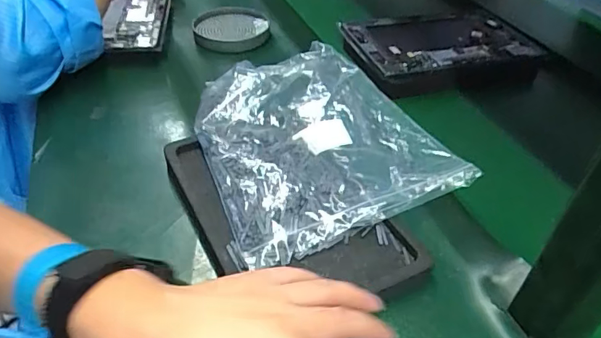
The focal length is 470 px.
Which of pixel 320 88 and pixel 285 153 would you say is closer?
pixel 285 153

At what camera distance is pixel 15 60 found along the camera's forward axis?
505 millimetres

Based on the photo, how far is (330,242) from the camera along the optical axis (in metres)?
0.396

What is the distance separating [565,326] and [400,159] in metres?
0.209

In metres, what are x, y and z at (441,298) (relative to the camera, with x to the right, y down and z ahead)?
(0.112, 0.103, 0.372)

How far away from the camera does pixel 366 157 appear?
1.548ft

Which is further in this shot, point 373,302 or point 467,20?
point 467,20

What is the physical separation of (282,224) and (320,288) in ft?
0.413

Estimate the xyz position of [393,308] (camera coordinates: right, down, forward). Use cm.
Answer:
(7.4, 11.0, 37.1)

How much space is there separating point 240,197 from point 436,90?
339 mm

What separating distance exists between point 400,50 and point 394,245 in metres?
0.357

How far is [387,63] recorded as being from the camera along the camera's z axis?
2.101 feet

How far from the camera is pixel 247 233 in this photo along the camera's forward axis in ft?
1.309

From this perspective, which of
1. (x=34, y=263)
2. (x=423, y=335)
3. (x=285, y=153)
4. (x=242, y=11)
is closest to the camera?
(x=34, y=263)

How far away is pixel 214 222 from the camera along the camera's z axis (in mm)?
404

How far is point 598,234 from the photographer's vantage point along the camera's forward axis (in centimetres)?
26.7

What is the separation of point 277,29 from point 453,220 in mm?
447

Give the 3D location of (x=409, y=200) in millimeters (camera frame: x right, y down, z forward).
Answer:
(97, 28, 421)

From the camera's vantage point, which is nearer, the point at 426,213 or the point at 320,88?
the point at 426,213

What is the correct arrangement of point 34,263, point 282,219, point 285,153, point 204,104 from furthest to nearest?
point 204,104, point 285,153, point 282,219, point 34,263

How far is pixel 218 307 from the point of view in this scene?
0.248m

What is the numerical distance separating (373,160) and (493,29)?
0.410 meters

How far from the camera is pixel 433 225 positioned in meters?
0.425
